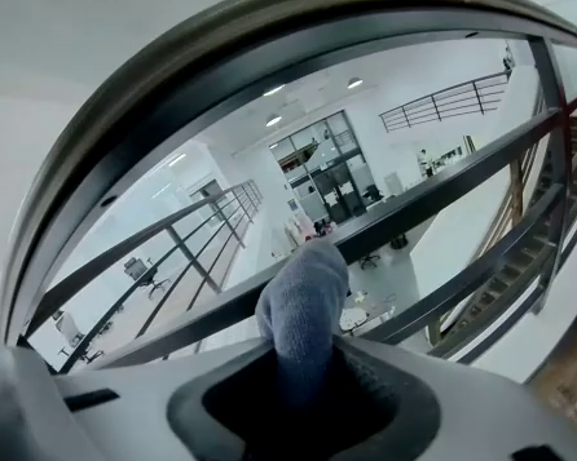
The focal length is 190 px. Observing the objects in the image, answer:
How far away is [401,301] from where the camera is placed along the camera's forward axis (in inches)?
147.15

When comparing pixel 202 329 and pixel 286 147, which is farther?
pixel 286 147

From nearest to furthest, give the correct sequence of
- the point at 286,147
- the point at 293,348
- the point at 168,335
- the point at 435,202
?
the point at 293,348
the point at 435,202
the point at 168,335
the point at 286,147

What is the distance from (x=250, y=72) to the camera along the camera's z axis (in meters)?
0.141

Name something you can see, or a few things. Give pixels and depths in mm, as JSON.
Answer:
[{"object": "cloth", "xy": [294, 413], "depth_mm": 80}]

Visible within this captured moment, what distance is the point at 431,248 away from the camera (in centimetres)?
202.0

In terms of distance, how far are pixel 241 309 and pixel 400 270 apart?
5.406 meters

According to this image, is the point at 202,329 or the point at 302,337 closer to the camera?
the point at 302,337

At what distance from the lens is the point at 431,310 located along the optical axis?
0.239m

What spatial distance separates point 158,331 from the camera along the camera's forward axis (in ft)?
0.779

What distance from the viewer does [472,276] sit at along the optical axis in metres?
0.236

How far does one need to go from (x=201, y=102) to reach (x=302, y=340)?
191 mm

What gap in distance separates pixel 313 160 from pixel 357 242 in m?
8.381

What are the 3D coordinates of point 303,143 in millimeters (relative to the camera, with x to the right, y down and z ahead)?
(592, -3632, 7806)

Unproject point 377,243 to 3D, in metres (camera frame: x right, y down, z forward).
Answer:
(0.094, 0.013, 0.194)

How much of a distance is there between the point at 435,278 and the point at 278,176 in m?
6.871

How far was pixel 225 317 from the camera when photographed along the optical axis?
0.219 meters

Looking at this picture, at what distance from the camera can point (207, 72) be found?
134 millimetres
